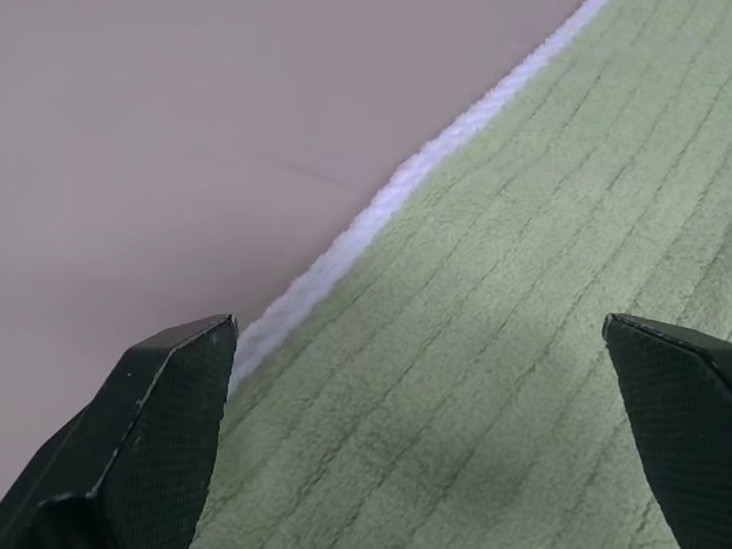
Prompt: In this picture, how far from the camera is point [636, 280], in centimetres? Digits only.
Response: 15.3

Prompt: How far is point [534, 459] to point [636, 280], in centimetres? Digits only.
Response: 6.3

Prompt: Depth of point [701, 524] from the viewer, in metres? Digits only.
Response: 0.072

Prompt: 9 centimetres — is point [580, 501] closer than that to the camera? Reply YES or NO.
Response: NO.

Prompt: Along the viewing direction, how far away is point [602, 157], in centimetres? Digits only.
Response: 17.6

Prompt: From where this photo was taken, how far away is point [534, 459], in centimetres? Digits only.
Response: 12.5

